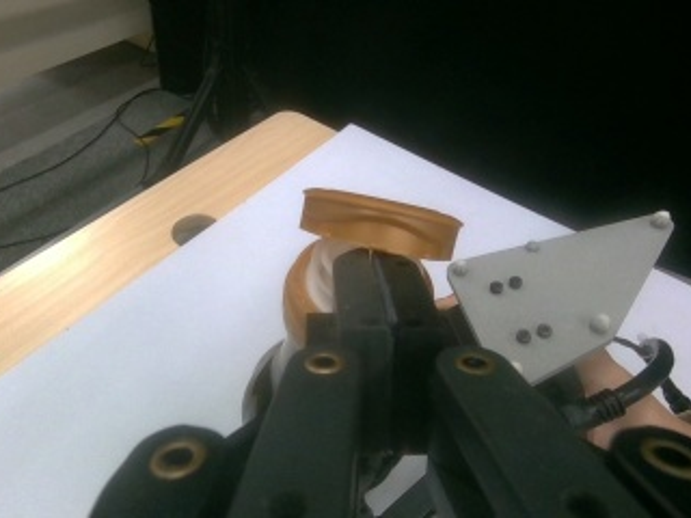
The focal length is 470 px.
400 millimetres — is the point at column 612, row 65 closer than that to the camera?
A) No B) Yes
A
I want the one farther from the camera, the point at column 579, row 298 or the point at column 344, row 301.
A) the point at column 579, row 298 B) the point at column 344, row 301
A
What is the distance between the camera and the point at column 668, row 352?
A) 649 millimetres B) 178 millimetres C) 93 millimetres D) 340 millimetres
B
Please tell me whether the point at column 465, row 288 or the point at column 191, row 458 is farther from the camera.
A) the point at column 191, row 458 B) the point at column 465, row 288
B
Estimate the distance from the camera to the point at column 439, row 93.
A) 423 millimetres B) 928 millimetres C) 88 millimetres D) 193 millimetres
B
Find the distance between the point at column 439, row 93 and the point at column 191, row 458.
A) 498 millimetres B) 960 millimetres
B
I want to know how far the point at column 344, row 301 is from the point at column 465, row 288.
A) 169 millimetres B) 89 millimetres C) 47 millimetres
B
